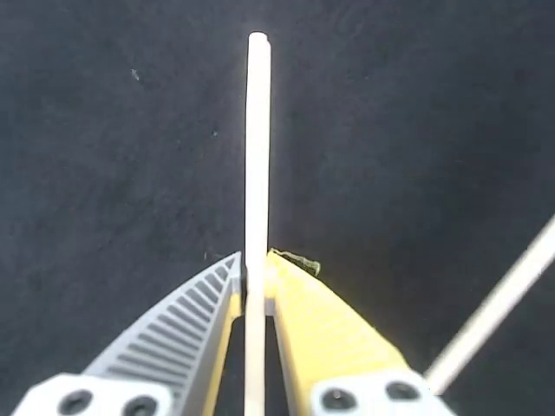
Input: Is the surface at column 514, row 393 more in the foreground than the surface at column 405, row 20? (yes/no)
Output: No.
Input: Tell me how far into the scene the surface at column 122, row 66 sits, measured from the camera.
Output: 13.3 centimetres.
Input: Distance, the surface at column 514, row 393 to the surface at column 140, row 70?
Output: 19.9 centimetres.
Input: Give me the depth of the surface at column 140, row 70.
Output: 13.3 centimetres.
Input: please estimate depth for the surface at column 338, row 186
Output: 14.7 centimetres.
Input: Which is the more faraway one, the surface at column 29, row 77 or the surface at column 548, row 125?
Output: The surface at column 548, row 125.
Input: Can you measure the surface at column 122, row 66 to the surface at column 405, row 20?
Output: 10.0 centimetres.
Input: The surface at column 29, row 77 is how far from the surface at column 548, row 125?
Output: 18.9 centimetres.
